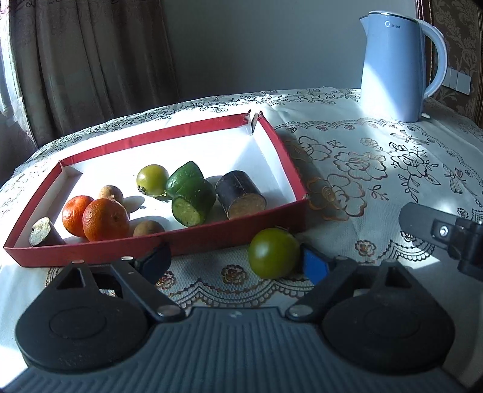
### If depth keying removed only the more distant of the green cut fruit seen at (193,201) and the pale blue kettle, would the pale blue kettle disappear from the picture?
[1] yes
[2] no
1

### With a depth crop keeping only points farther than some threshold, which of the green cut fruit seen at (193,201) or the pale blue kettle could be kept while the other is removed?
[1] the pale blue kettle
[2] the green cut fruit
1

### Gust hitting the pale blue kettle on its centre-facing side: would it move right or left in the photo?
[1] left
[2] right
2

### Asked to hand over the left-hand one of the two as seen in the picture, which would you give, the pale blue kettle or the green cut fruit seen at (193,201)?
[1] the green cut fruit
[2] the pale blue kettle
1

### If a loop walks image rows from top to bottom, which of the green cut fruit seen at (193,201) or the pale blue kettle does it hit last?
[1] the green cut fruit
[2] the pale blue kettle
1

